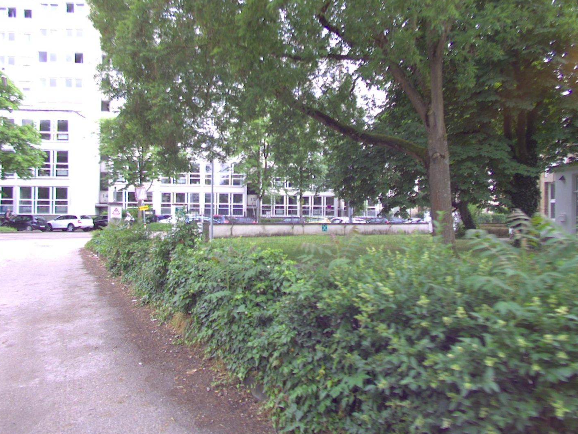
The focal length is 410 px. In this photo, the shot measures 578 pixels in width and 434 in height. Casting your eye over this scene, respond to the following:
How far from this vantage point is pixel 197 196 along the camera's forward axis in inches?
2092

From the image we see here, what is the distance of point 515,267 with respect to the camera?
9.26 m

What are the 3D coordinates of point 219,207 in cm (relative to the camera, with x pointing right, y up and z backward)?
(-885, 116, -5151)

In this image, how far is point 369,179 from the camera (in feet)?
49.5

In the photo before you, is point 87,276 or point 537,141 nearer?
point 87,276

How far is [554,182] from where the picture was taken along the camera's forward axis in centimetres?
2468

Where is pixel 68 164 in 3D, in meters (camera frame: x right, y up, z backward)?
(-23.03, 5.33, -41.28)

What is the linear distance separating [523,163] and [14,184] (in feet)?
148

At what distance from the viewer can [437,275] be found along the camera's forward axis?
7984 mm

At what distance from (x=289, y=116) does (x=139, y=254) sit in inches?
193

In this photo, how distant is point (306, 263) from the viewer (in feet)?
34.5

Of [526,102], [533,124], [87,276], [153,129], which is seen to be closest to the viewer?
[153,129]

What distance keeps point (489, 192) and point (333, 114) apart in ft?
18.6

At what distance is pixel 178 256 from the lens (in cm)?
579

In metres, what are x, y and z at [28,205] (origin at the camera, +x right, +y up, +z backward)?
(-28.27, 1.21, -42.77)

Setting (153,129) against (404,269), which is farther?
(404,269)

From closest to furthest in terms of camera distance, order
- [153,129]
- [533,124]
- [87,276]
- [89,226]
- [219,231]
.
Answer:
[153,129]
[87,276]
[533,124]
[219,231]
[89,226]

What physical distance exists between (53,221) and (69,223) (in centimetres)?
199

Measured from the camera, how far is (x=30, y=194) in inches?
1699

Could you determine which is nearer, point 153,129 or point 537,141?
point 153,129

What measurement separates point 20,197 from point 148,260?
4191 cm

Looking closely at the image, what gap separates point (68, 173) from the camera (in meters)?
41.2

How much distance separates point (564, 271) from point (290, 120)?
680 cm
